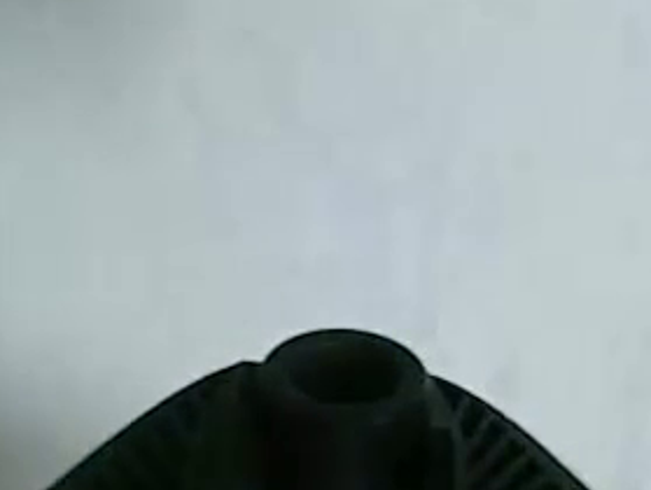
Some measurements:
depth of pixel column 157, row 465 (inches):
4.5
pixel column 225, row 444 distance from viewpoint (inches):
4.7
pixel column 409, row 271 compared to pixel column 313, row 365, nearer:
pixel column 313, row 365
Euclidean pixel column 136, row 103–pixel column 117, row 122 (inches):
0.2
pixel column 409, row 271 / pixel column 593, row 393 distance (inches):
2.1
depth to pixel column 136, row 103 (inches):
9.3
